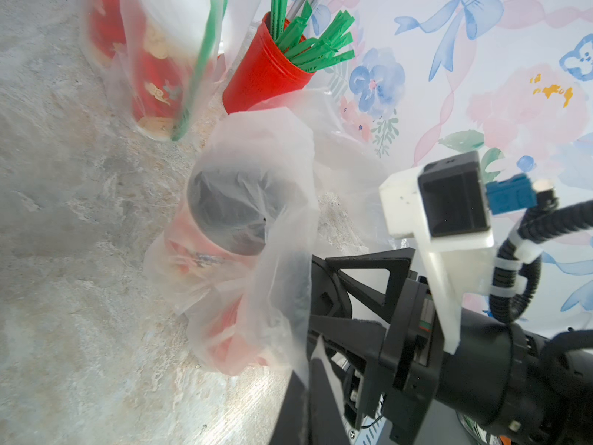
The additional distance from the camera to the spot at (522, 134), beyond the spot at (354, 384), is 313 mm.
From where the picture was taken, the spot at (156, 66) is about 271 mm away.
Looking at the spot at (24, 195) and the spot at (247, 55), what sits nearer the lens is the spot at (24, 195).
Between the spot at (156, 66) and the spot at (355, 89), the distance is 528 mm.
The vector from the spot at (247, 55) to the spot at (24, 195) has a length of 330 mm.
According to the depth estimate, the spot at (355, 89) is 662 mm from the camera.
